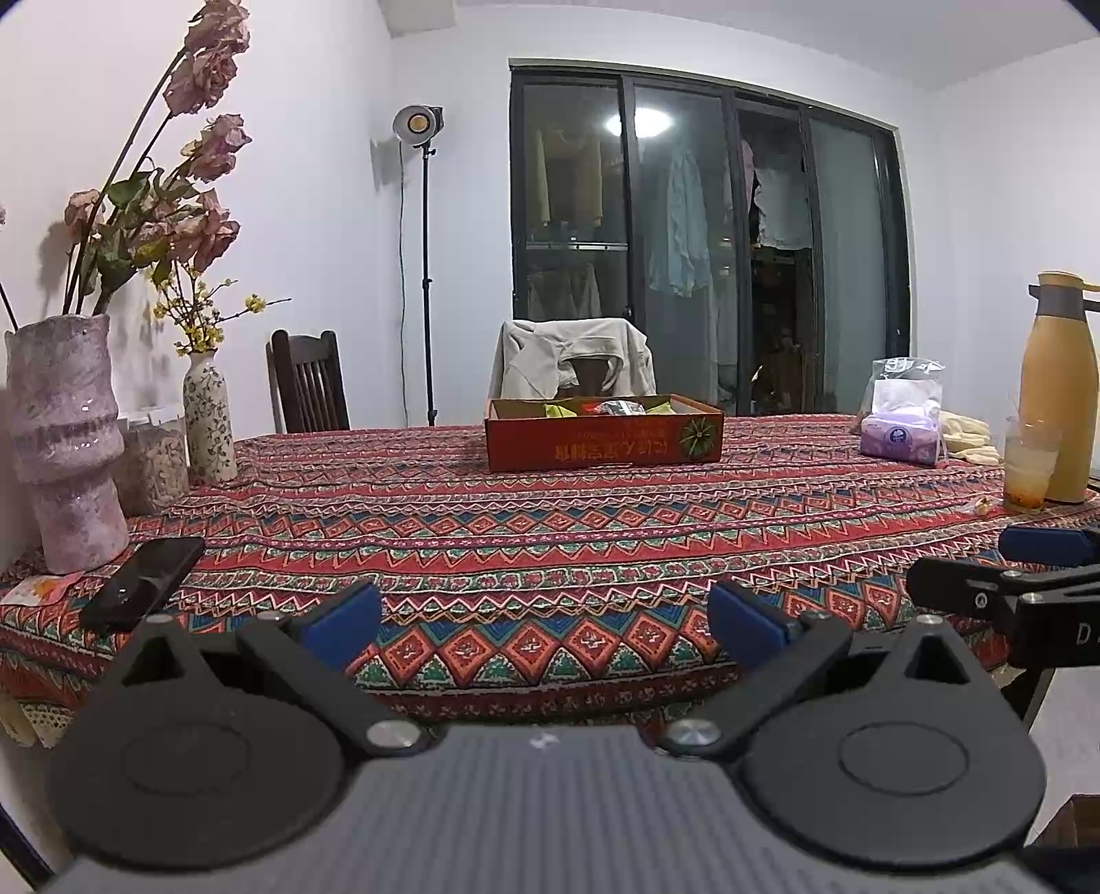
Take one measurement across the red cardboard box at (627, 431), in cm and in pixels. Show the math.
Physical size ≈ 32.2 cm
Opposite edges: (486, 435), (722, 429)
Apparent size = √((722 - 486)² + (435 - 429)²) = 236 px
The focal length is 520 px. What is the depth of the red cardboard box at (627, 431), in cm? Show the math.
Distance from the camera = focal length · physical size / apparent size = 520 · 32.2 / 236 = 70.9 cm
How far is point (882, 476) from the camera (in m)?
0.595
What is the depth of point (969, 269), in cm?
217.0
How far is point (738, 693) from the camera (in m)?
0.068
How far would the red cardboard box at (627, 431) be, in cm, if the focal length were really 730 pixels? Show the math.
Distance from the camera = focal length · physical size / apparent size = 730 · 32.2 / 236 = 99.6 cm
